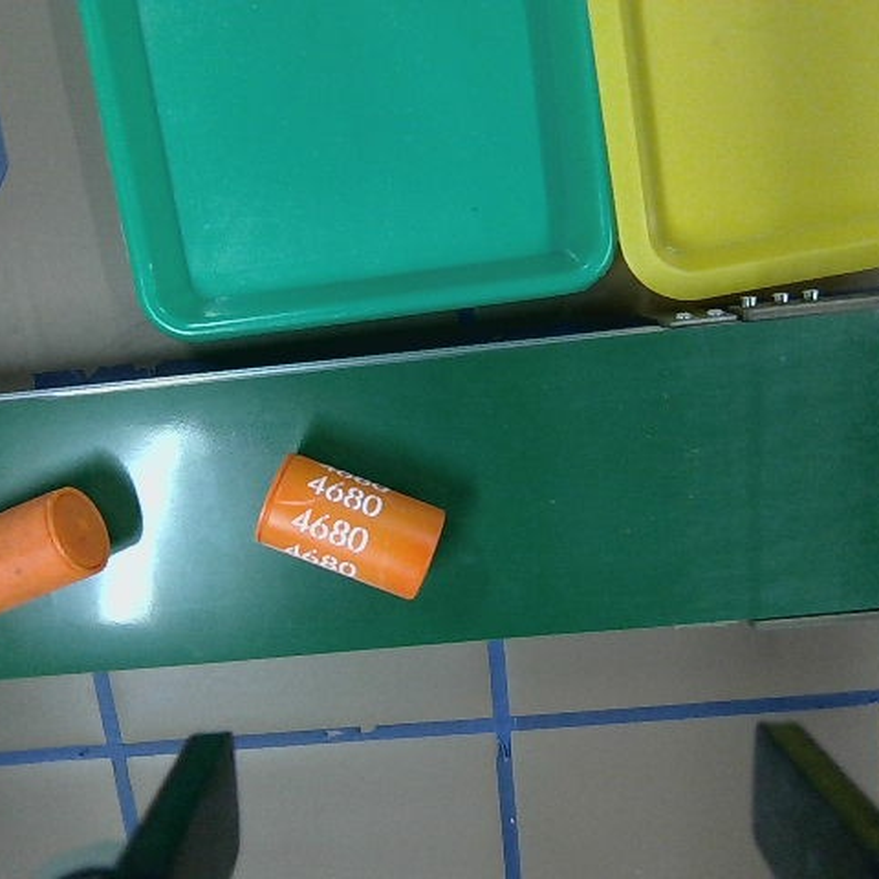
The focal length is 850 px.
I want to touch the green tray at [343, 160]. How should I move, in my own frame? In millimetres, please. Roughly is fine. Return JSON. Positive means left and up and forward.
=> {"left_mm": 57, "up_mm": 172, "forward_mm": 310}
